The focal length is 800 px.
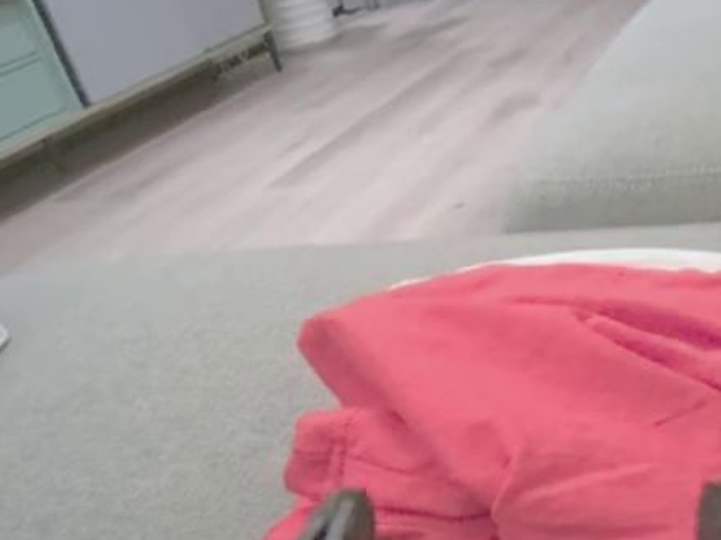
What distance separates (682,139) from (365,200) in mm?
1221

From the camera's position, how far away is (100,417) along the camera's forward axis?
0.391m

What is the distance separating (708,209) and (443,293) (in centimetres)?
39.5

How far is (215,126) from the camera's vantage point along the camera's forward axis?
2.863m

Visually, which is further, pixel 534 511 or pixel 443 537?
pixel 443 537

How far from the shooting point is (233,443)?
1.093 feet

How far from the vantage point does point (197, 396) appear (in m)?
0.379

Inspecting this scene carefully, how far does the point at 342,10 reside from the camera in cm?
445.3

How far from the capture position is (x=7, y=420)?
41.8 centimetres

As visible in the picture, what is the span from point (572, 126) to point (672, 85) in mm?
93

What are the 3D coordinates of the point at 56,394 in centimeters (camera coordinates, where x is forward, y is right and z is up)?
(42.5, -14.8, -6.3)

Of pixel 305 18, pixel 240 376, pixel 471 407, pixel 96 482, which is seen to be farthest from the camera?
pixel 305 18

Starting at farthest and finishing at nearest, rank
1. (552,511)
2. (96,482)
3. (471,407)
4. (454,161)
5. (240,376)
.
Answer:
(454,161) > (240,376) > (96,482) > (471,407) > (552,511)

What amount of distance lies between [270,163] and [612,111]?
5.381 ft

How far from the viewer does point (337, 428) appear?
23.9cm

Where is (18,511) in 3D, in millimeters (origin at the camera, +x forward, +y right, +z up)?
(341, -137, -98)

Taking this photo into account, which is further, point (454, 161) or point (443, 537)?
point (454, 161)

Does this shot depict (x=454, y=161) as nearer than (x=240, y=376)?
No

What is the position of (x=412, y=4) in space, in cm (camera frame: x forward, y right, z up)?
(426.3, 27.6, 126.6)

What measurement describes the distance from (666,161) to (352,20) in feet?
12.362

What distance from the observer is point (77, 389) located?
16.74 inches

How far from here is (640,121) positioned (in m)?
0.662

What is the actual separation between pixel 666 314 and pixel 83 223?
2133mm
